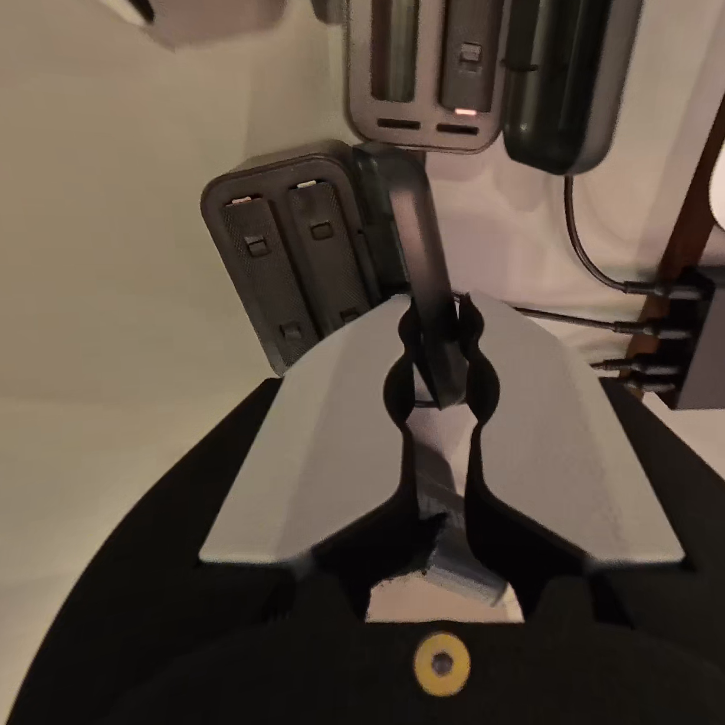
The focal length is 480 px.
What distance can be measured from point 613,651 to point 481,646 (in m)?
0.014

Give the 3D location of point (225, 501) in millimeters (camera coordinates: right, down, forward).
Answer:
(-19, 20, 77)

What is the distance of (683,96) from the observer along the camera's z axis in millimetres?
168

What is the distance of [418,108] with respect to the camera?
0.133 metres

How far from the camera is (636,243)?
199 mm

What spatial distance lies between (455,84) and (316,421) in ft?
0.340

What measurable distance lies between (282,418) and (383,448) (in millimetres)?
20

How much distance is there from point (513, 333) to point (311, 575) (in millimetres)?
66

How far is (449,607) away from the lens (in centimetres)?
33.1

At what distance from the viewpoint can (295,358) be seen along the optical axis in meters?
0.169

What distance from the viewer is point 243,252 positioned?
154 millimetres

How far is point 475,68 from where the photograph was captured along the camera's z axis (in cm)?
12.5

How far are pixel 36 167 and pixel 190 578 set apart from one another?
0.186 metres

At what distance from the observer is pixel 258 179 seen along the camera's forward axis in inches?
5.67

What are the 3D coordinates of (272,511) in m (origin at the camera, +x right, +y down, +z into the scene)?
(-0.012, 0.021, 0.074)

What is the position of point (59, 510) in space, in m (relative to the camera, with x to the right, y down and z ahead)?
(-0.151, 0.074, 0.281)

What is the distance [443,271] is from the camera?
0.121 metres
